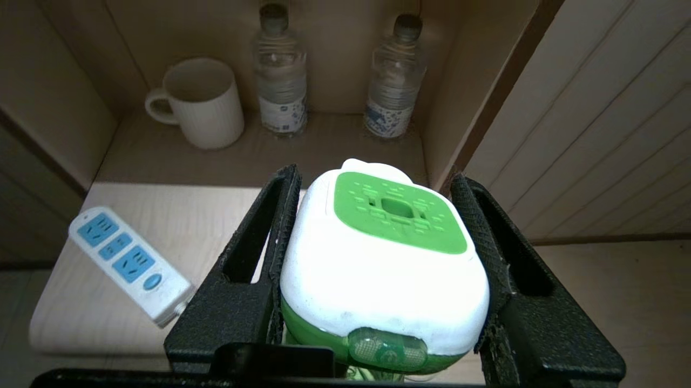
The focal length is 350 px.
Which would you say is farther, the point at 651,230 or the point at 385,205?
the point at 651,230

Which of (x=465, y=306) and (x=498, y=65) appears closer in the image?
(x=465, y=306)

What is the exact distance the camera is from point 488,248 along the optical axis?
0.089 meters

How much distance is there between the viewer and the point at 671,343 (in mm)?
1135

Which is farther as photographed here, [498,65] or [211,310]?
[498,65]

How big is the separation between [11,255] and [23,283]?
0.157m

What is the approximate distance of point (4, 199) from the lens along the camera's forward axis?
712mm

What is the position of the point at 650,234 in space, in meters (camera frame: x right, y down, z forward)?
(1.124, 0.142, 1.270)

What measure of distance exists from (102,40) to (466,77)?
1.466ft

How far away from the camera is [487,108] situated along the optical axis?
332 mm

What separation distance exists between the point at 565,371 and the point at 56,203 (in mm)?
954

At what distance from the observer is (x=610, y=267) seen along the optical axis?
50.24 inches

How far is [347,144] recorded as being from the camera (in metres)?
0.527

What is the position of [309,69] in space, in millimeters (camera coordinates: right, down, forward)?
(-52, -176, 481)

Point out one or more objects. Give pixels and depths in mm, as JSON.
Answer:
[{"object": "power strip", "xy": [129, 264], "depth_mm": 395}]

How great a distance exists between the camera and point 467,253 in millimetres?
84

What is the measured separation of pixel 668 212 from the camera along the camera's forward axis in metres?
1.119

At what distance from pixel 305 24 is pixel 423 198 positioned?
0.389 m
